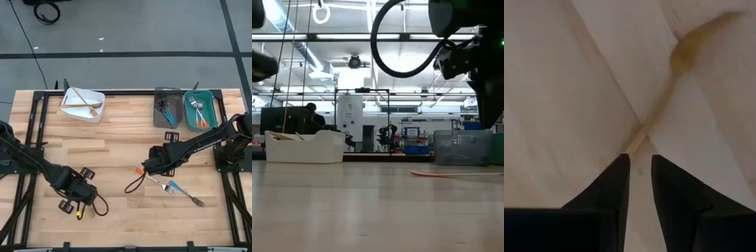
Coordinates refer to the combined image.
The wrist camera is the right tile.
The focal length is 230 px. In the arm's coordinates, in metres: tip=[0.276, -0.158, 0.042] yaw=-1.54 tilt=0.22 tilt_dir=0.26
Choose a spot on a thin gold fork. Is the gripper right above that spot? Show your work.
Thin gold fork: at (677, 78)
Going straight down, the gripper lands at: (641, 143)
Offset right in the image ≈ 0.024 m
Offset up in the image ≈ 0.046 m
Image right, in the arm's axes = (cos(yaw), sin(yaw)) = (cos(-1.54), sin(-1.54)) = (0.031, -1.000)
Image up, in the arm's axes = (-sin(yaw), cos(yaw)) = (1.000, 0.031)
Move = offset right × image right + offset up × image up = 0.024 × (0.031, -1.000) + 0.046 × (1.000, 0.031) = (0.047, -0.023) m
Target = tip + move = (0.276, -0.158) + (0.047, -0.023) = (0.323, -0.181) m
Distance to move = √(0.047² + (-0.023)²) = 0.052 m
Lined up (within 0.02 m)? 0.052 ≥ 0.02, so no
